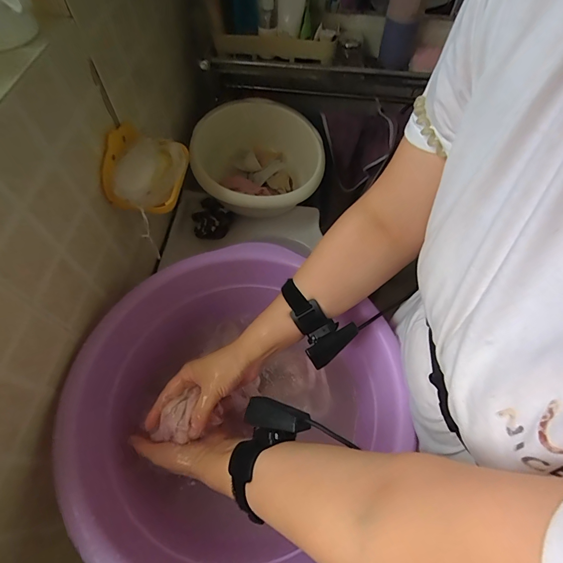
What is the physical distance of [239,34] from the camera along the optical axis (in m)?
0.678

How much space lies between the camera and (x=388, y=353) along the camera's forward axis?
0.446 m

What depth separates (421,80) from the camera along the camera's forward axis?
0.716 metres

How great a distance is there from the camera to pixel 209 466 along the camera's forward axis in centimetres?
39.0

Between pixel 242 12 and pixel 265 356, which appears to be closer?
pixel 265 356

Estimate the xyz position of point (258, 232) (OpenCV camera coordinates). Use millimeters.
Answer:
(-50, -108, 758)

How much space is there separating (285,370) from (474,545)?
38.3cm

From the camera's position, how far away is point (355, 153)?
836mm

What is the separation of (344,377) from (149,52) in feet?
2.100

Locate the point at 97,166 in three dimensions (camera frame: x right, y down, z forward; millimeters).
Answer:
(-253, -158, 475)

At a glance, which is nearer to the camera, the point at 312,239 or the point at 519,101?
the point at 519,101

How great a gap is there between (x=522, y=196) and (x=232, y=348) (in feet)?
1.080

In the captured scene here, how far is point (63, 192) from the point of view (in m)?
0.417

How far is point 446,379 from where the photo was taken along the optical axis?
0.290 meters

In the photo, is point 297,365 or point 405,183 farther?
point 297,365

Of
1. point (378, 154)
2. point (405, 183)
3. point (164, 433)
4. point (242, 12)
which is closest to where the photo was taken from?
point (405, 183)

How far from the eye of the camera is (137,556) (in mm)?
351

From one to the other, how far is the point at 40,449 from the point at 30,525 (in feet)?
0.267

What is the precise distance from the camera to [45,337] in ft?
1.354

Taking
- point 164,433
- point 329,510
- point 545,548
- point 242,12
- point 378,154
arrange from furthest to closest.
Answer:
point 378,154 → point 242,12 → point 164,433 → point 329,510 → point 545,548

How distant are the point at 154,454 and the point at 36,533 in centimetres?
16.2

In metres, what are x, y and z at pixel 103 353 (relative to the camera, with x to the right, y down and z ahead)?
(-0.244, 0.099, 0.475)

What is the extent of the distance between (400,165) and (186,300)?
1.211 feet
